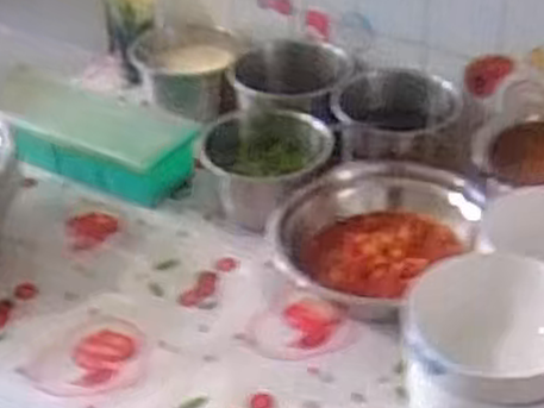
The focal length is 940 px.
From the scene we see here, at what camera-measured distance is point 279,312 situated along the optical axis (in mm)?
1009

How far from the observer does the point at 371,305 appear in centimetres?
93.3

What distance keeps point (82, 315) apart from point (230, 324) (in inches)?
6.11

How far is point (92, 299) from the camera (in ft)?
3.399

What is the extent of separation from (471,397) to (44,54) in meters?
1.094

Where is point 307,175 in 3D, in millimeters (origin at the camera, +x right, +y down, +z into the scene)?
(42, -32, 1069)

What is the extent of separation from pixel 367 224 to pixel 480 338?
30.1 cm

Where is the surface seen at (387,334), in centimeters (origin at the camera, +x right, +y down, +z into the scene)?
(11.8, 13.3, 94.7)

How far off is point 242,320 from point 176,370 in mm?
90

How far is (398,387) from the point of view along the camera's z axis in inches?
35.58

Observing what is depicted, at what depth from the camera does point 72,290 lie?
1.050 meters

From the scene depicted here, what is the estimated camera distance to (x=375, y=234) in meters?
1.033

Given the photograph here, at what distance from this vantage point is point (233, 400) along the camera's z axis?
916mm

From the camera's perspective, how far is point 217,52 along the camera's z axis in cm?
132.9

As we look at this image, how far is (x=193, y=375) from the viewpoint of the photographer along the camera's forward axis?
94.8cm

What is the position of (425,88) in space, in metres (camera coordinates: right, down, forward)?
(0.192, -0.144, 1.168)
